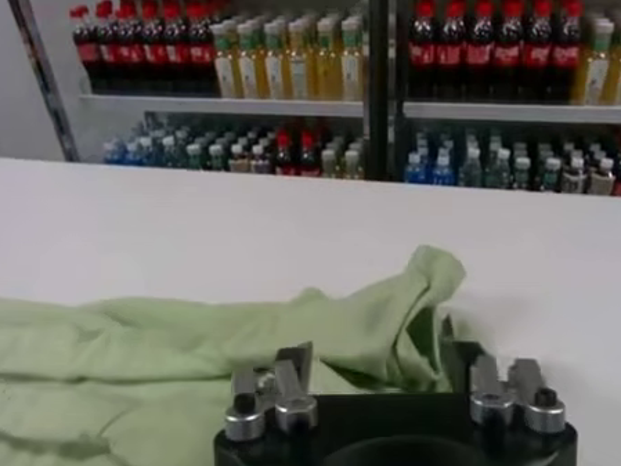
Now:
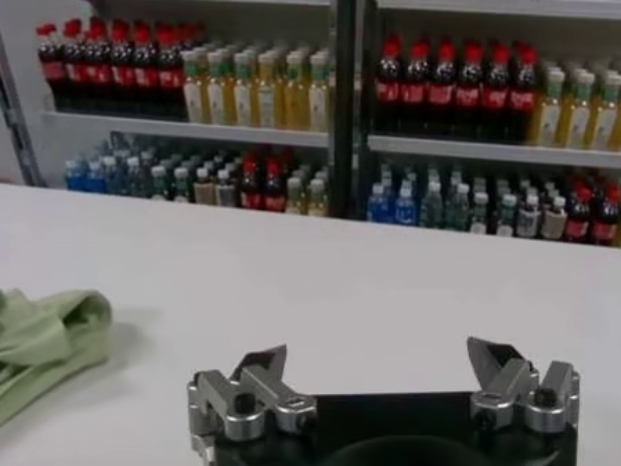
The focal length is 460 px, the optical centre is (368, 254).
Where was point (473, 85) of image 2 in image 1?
[513, 42]
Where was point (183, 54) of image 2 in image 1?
[212, 28]
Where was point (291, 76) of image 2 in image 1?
[322, 44]
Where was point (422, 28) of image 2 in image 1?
out of view
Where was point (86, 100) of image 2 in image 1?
[121, 81]
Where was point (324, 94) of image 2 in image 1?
[357, 62]
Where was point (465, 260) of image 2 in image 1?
[520, 219]
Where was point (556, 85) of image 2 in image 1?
[604, 36]
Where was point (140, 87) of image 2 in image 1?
[172, 65]
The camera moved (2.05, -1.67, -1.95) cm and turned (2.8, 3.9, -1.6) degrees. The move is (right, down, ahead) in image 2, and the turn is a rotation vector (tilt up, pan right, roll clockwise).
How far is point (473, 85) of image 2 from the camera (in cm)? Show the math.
In image 1: (513, 42)
Lens distortion: small
With the camera's turn undone = (513, 42) rotated by (-2.8, -3.9, 1.6) degrees = (482, 76)
Shift in x = 482 − 473 = 9 px, too small to triangulate
Estimated depth ≈ 120.1 cm
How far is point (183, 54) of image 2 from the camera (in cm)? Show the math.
In image 1: (212, 28)
Lens distortion: small
With the camera's turn undone = (212, 28) rotated by (-2.8, -3.9, 1.6) degrees = (186, 45)
Shift in y = 45 − 54 = -9 px, too small to triangulate
Estimated depth ≈ 125.8 cm
